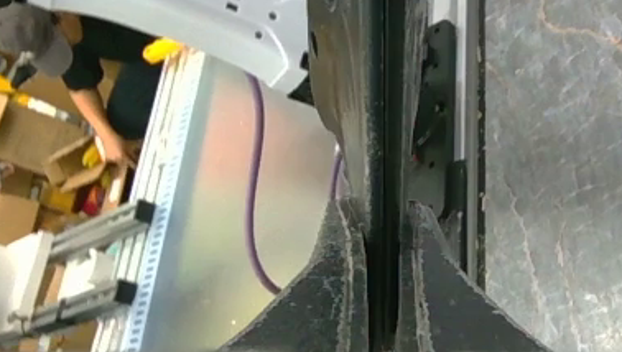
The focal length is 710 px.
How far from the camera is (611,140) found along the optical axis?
1.574ft

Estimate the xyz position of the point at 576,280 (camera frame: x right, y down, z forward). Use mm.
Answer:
(179, 70, 463)

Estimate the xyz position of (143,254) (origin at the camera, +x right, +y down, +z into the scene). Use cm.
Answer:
(-20.6, 9.7, 93.2)

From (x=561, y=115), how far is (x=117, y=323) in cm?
62.9

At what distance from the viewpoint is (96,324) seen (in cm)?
97.7

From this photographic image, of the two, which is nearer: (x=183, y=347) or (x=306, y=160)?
(x=306, y=160)

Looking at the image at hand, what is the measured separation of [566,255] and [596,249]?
0.023 metres

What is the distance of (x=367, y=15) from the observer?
9.0 cm

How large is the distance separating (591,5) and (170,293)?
1.894 ft

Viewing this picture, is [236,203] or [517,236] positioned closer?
[517,236]

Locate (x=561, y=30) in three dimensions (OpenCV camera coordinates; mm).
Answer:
(203, -118, 549)

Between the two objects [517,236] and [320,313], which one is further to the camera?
[517,236]

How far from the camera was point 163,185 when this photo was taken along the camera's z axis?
3.174 feet

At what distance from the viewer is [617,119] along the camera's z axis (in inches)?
18.91

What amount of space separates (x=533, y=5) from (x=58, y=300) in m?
0.795

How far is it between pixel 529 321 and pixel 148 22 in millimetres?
335

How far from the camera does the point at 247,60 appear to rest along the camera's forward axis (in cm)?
52.8

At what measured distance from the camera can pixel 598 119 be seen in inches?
19.43

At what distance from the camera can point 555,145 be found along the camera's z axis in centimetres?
51.6

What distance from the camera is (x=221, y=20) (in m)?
0.503

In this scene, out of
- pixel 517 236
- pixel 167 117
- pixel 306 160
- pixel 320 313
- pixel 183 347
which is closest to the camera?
pixel 320 313

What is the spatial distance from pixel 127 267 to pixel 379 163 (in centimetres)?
89.2

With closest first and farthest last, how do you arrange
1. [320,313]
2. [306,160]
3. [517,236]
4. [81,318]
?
1. [320,313]
2. [517,236]
3. [306,160]
4. [81,318]
